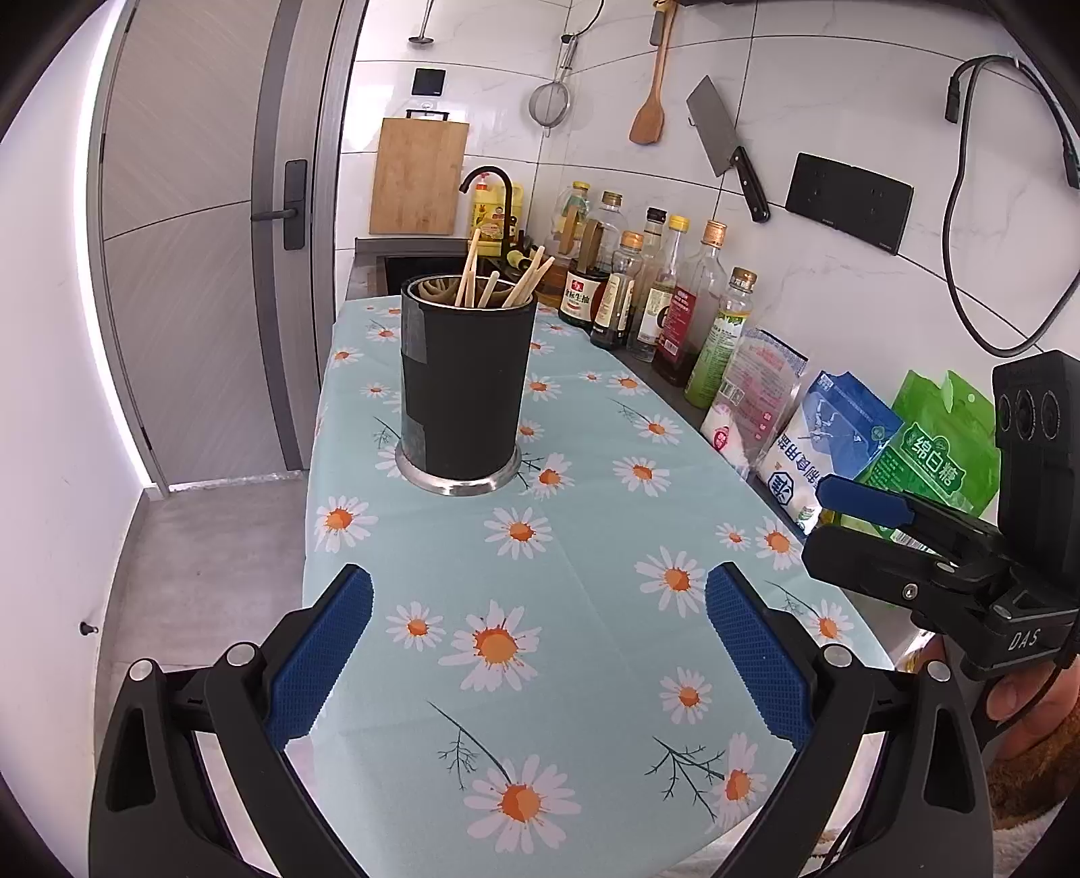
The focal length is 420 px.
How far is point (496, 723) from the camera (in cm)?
20.8
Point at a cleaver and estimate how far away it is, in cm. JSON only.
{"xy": [723, 144], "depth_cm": 46.4}
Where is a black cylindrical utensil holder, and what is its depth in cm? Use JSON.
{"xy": [466, 393], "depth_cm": 30.9}
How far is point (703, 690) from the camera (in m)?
0.239
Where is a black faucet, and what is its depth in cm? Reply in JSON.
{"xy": [508, 202], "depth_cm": 100.8}
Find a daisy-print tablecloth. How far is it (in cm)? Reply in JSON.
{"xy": [579, 607], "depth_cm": 28.6}
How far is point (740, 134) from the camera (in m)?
0.440
